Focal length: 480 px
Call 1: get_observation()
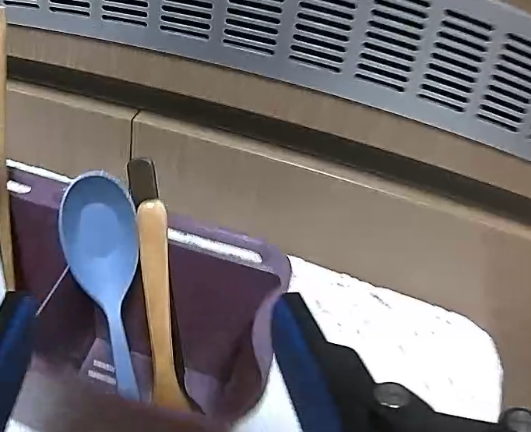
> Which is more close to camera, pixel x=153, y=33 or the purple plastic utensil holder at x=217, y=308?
The purple plastic utensil holder at x=217, y=308.
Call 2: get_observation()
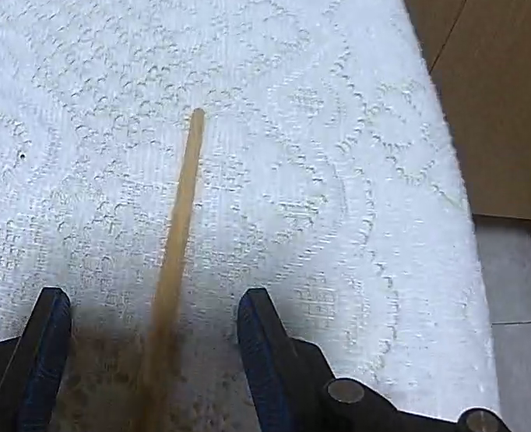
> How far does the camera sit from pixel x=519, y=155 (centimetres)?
Approximately 61.7 centimeters.
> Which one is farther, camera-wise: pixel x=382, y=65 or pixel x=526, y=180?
Pixel x=526, y=180.
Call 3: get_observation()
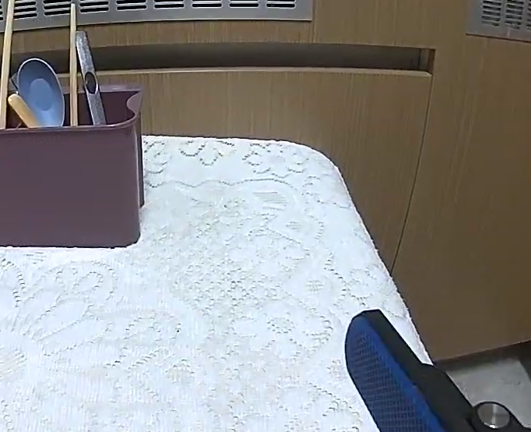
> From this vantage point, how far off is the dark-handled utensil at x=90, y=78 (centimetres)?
Approximately 36.3 centimeters.
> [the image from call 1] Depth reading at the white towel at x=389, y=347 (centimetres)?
Approximately 30.9 centimeters.
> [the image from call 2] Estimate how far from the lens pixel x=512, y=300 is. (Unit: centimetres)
Approximately 76.9 centimeters.
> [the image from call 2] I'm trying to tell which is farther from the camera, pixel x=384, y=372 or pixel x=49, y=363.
Pixel x=384, y=372.
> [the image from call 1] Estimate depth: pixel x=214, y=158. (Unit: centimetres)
Approximately 31.9 centimeters.
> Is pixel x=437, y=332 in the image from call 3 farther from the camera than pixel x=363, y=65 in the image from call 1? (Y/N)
Y.
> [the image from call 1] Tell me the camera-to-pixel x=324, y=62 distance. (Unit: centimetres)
Approximately 26.2 centimeters.
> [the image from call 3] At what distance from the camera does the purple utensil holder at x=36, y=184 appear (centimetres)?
Approximately 32.4 centimeters.
